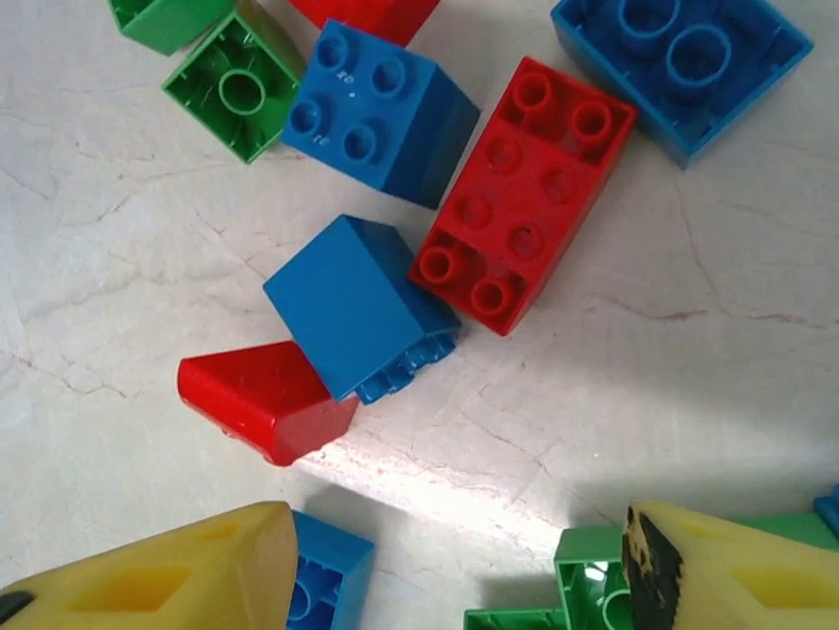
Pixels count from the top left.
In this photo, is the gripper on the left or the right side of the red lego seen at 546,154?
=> Left
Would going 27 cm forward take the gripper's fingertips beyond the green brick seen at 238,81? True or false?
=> True
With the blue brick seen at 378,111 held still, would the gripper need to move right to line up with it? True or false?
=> False
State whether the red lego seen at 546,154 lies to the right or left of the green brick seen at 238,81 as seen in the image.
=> Right
